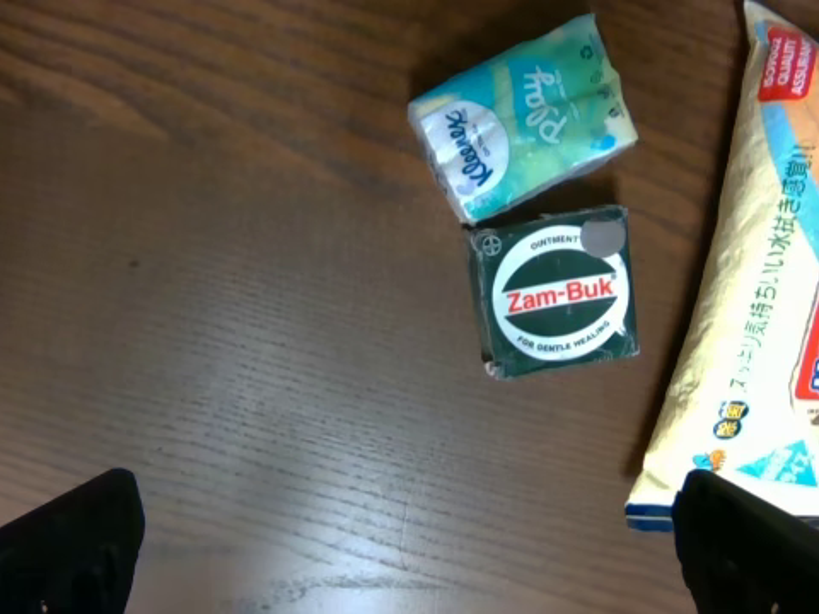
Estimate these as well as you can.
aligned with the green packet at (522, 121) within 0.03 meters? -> no
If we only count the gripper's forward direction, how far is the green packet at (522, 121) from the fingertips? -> 14.2 centimeters
